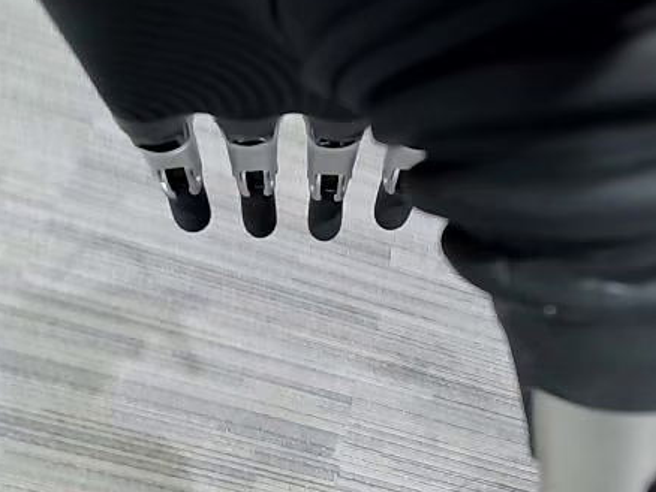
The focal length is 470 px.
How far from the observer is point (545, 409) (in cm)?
8.0

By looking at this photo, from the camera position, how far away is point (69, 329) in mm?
599

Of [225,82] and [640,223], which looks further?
[225,82]

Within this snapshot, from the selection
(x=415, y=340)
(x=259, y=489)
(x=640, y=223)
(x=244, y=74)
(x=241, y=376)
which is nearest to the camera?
(x=640, y=223)

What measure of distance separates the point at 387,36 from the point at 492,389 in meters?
0.729

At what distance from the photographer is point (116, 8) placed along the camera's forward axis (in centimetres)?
7.0

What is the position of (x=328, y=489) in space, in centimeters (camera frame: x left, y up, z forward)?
(0.0, -32.4, 59.3)

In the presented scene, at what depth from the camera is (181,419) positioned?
585 mm

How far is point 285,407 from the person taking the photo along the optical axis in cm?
62.2

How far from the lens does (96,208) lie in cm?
67.1

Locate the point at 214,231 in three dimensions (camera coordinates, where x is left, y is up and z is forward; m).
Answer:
(0.171, 0.022, 0.700)

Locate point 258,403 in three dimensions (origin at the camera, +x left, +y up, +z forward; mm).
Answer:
(96, -214, 616)

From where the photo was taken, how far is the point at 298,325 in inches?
26.49

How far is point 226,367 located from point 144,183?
303 millimetres

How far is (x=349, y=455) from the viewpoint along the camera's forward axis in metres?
0.617

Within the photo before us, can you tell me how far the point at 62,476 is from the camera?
0.532 m

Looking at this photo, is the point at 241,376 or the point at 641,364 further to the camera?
the point at 241,376

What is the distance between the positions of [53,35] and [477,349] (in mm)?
833

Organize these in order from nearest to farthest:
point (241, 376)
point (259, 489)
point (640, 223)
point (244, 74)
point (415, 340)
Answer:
point (640, 223) < point (244, 74) < point (259, 489) < point (241, 376) < point (415, 340)

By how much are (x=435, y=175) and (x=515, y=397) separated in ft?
2.413

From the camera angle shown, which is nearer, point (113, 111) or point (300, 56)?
point (300, 56)

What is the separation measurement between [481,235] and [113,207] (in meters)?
0.699
